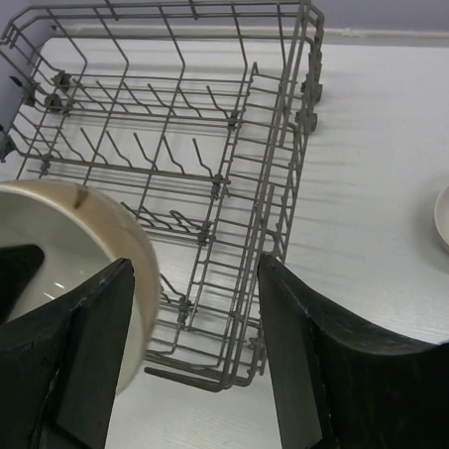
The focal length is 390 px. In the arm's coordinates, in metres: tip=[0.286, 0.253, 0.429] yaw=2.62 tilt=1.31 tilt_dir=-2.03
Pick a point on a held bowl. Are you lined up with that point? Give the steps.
Held bowl: at (39, 241)
Where the gripper would land if lowered straight down: (284, 353)
Offset right in the picture ≈ -0.107 m
Offset up in the picture ≈ 0.035 m
Picture right, in the arm's axes = (cos(yaw), sin(yaw)) = (cos(2.62), sin(2.62)) = (-0.867, 0.498)
Picture up, in the arm's axes = (-sin(yaw), cos(yaw)) = (-0.498, -0.867)
Move = offset right * picture right + offset up * picture up = -0.107 * (-0.867, 0.498) + 0.035 * (-0.498, -0.867) = (0.075, -0.084) m
Target = tip + move = (0.286, 0.253) + (0.075, -0.084) = (0.361, 0.169) m
Distance to move = sqrt(0.075^2 + (-0.084)^2) = 0.113 m
Lined up (within 0.02 m)? 0.113 >= 0.02, so no
